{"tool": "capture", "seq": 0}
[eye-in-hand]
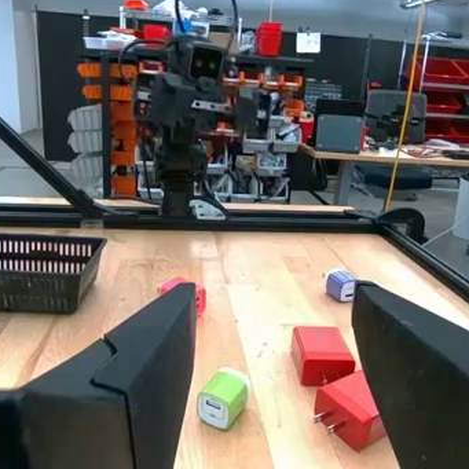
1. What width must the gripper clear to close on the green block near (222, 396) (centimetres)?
3.6 centimeters.
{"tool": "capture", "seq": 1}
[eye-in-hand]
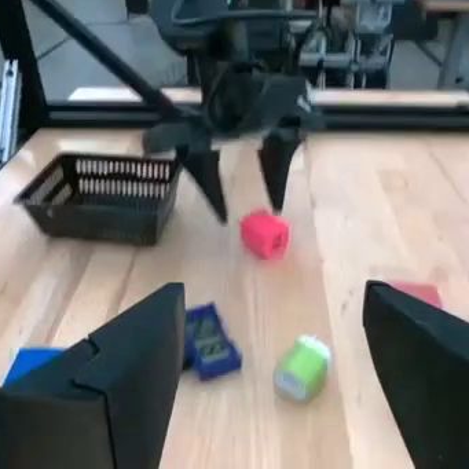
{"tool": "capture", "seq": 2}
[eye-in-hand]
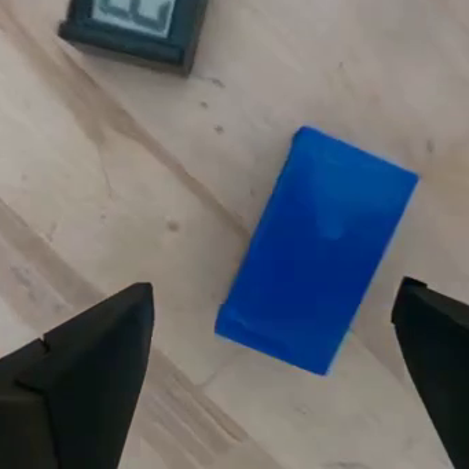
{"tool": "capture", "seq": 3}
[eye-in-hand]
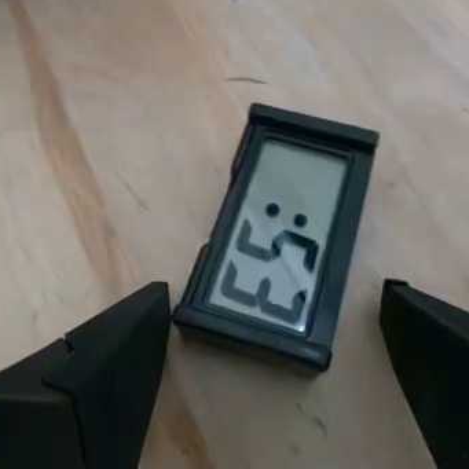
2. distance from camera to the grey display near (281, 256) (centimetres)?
10.2 centimeters.
